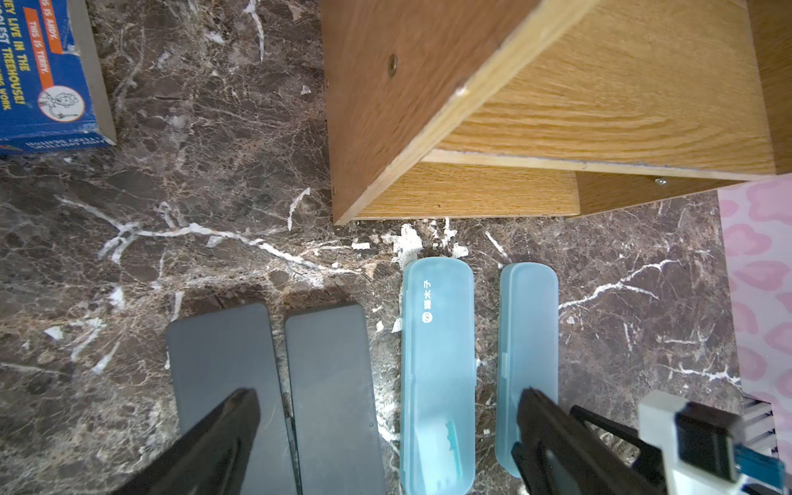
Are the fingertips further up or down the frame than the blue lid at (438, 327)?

In the frame, the fingertips appear further down.

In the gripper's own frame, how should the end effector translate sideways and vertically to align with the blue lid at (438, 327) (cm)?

You'd move 5.1 cm right and 10.2 cm down.

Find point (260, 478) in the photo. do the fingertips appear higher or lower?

In the photo, the fingertips appear higher than point (260, 478).

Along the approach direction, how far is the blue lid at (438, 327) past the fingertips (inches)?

Still 5.8 in.

